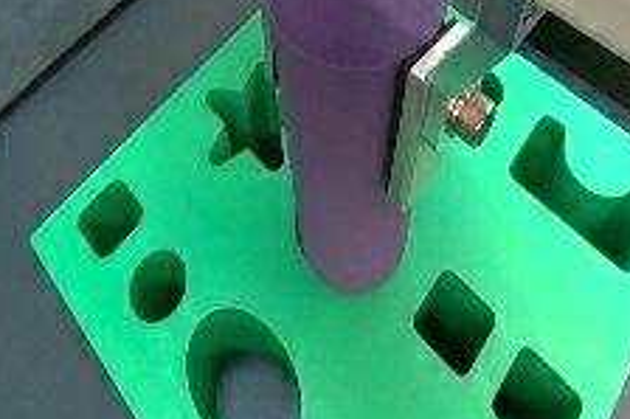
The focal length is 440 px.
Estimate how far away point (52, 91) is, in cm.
31.2
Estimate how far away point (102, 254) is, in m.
0.226
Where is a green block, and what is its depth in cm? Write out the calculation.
Position in the image: (476, 389)
Opposite edges: (84, 182), (611, 411)
Span in pixels = sqrt((611 - 84)^2 + (411 - 182)^2) = 575 px
Physical span ≈ 24.7 cm
Depth = focal length * physical span / span in pixels = 440 * 24.7 / 575 = 18.9 cm
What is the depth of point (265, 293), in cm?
19.4
